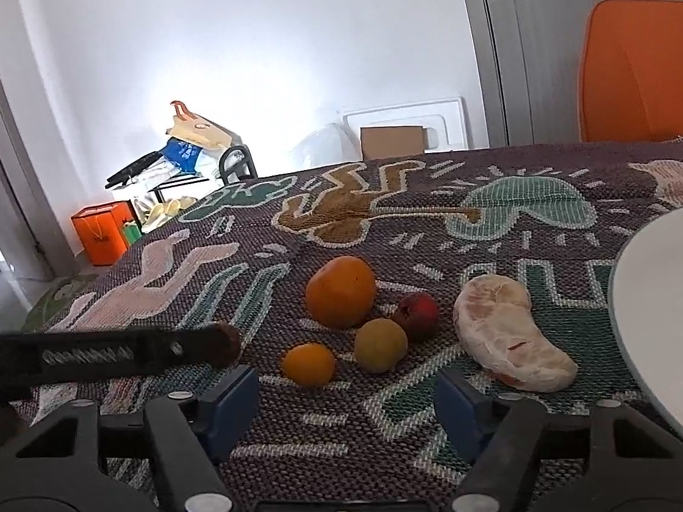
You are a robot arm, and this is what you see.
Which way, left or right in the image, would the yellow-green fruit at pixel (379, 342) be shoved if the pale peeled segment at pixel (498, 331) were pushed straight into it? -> left
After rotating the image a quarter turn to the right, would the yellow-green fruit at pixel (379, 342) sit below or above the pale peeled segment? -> above
